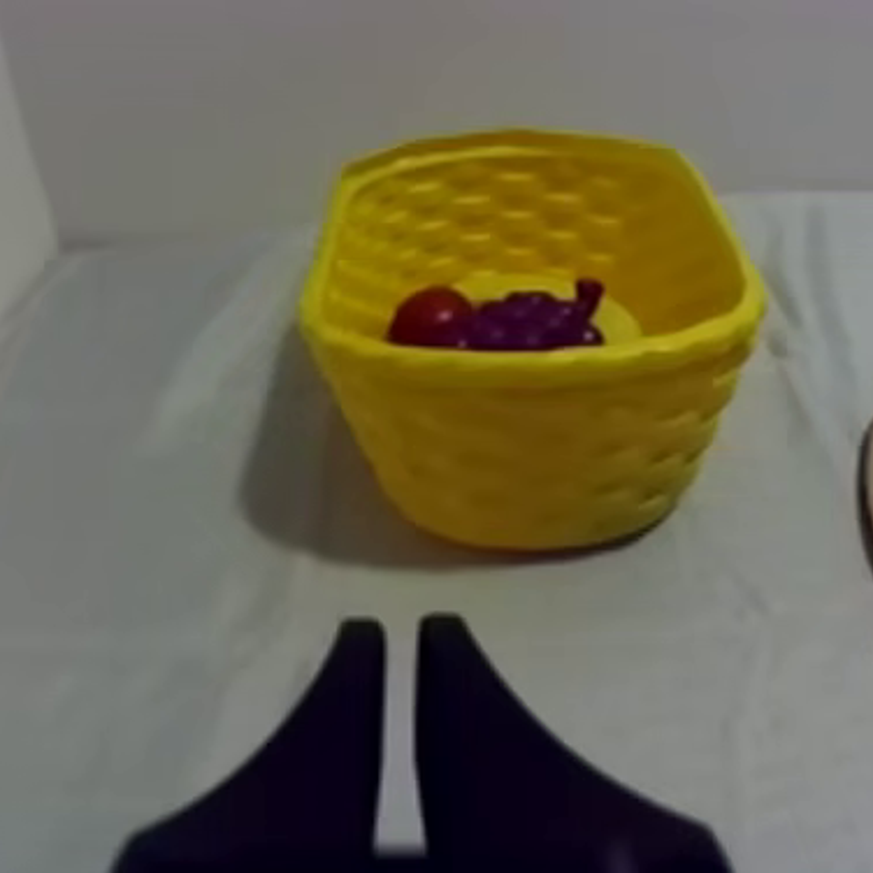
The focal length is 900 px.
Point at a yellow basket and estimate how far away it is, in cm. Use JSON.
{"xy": [525, 453], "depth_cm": 34.4}
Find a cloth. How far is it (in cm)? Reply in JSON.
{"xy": [63, 581], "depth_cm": 41.9}
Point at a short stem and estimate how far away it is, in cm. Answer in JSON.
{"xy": [593, 293], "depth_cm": 46.5}
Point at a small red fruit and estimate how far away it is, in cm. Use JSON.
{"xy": [428, 316], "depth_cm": 47.2}
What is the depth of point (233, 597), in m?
0.40
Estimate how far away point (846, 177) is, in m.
0.63
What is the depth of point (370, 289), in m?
0.48
